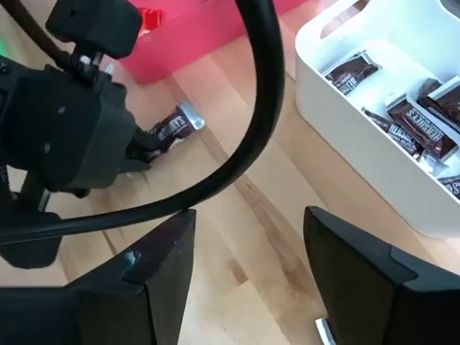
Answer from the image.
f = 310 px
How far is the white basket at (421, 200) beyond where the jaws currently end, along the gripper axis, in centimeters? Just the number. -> 9.5
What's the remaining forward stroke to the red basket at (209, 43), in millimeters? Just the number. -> 241
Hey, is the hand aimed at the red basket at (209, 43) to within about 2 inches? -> No
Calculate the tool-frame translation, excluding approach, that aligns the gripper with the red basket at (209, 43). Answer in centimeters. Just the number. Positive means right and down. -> (-2.9, -6.5)
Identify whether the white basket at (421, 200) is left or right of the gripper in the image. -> right
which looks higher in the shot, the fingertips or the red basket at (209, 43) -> The red basket at (209, 43)
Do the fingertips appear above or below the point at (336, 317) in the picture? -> Above
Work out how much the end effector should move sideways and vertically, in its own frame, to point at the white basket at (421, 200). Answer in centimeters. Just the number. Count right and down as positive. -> (12.1, 3.8)
